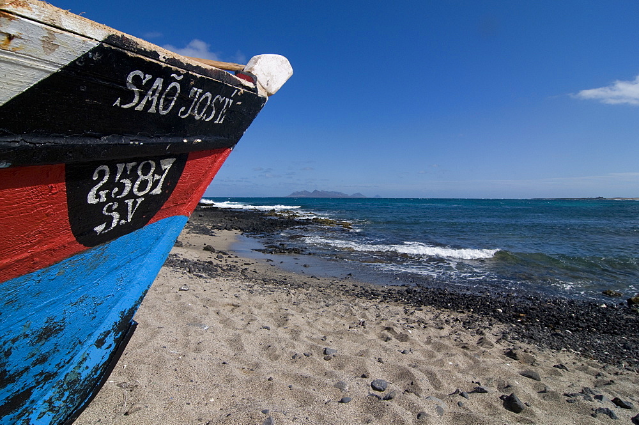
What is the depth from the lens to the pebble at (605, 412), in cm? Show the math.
Opposite edges: (591, 414), (618, 417)
Physical span across the view: about 25.2 cm
Span in pixels = sqrt((618 - 591)^2 + (417 - 414)^2) = 27 px
Focal length: about 330 px
Distance from the camera = focal length * physical span / span in pixels = 330 * 25.2 / 27 = 308.0 cm
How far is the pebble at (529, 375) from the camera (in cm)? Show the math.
Opposite edges: (519, 372), (540, 379)
Physical span across the view: about 26.8 cm
Span in pixels = sqrt((540 - 519)^2 + (379 - 372)^2) = 22 px
Distance from the camera = focal length * physical span / span in pixels = 330 * 26.8 / 22 = 402.0 cm
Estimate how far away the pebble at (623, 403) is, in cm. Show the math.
Opposite edges: (612, 399), (633, 407)
Physical span across the view: about 22.8 cm
Span in pixels = sqrt((633 - 612)^2 + (407 - 399)^2) = 22 px
Distance from the camera = focal length * physical span / span in pixels = 330 * 22.8 / 22 = 342.0 cm
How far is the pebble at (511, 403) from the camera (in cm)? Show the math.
Opposite edges: (502, 395), (518, 413)
Physical span across the view: about 23.1 cm
Span in pixels = sqrt((518 - 502)^2 + (413 - 395)^2) = 24 px
Distance from the camera = focal length * physical span / span in pixels = 330 * 23.1 / 24 = 317.6 cm
